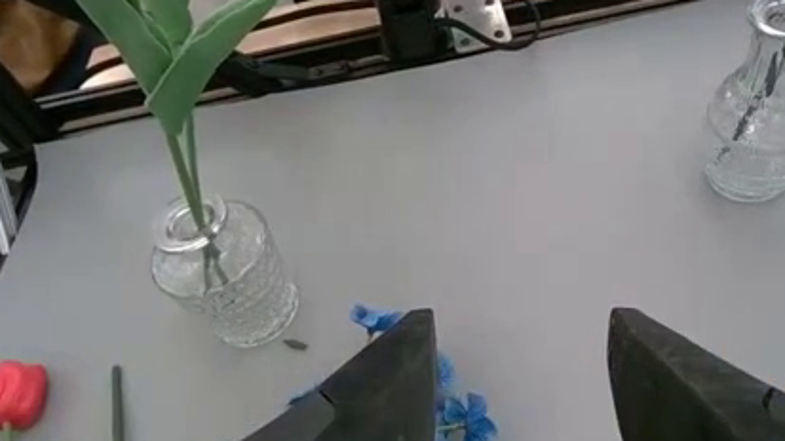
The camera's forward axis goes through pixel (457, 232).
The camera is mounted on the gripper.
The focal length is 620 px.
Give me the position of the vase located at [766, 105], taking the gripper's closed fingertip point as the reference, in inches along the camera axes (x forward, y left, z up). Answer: (10.5, -6.9, 3.8)
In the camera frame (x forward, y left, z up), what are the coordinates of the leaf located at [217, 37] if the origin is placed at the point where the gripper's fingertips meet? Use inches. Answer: (4.3, 3.9, 3.5)
